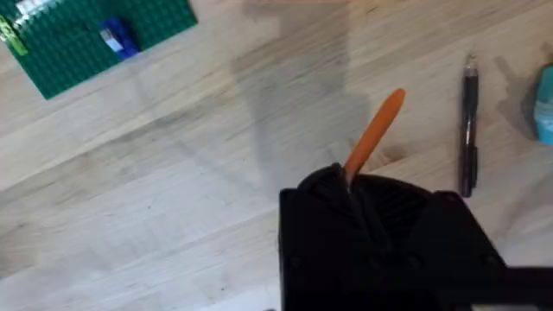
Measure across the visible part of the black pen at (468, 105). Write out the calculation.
True span: about 14.2 cm
Edges: (467, 197), (469, 56)
Span in the image = sqrt((469 - 467)^2 + (197 - 56)^2) = 141 px
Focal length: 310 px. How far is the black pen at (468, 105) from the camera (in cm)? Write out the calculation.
Distance = focal length * true span / span in the image = 310 * 14.2 / 141 = 31.2 cm
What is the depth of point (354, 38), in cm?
28.2
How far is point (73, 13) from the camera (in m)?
0.267
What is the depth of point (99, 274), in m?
0.359
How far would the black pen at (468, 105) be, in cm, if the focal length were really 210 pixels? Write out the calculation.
Distance = focal length * true span / span in the image = 210 * 14.2 / 141 = 21.1 cm
